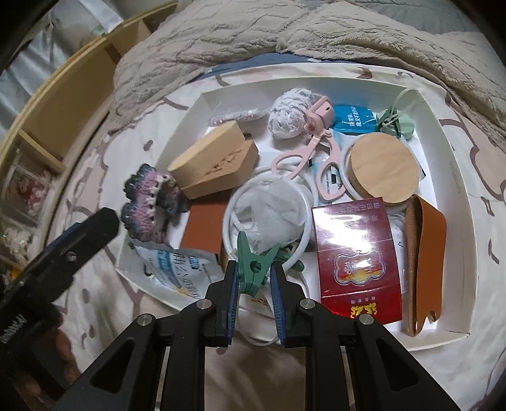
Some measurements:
Does `assert z(the wooden block at (232, 171)) <= z(the red cigarette pack)` pass, with z the distance along the camera's optical axis? no
If the photo were rotated 180 degrees, which side would the round wooden lid end up on, right or left? left
If this photo were flipped upside down, would the wooden block at (232, 171) appear below the green clothespin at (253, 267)? yes
To increase the gap between the round wooden lid and the wooden block at (232, 171) by moving only the round wooden lid, do I sweep it left or right in the image? right
If the photo were rotated 180 degrees, would the wooden block at (232, 171) be to the left or right of the red cigarette pack? right
If the arms must not cross, with one working from the image's left and the other from its right, which object goes to the left arm, the green clothespin or the red cigarette pack? the green clothespin
